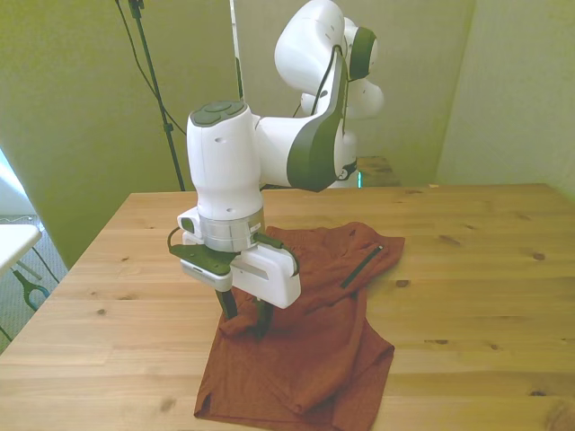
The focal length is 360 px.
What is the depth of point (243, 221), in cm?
44.3
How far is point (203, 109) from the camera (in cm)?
41.5
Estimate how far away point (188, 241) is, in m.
0.54
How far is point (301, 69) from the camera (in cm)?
57.9
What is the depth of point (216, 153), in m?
0.40
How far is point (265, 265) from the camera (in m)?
0.45
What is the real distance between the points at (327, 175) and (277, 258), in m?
0.12
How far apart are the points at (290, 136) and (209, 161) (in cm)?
11.3
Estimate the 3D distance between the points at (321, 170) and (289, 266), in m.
0.13
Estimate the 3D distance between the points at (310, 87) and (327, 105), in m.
0.12
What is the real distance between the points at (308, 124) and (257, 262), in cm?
19.0
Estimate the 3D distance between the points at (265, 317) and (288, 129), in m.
0.27
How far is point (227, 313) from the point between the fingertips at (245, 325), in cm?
3.6
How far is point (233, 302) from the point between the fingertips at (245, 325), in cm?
4.3
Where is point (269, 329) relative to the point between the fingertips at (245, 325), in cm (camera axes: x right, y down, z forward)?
3.9, -0.2, -2.5
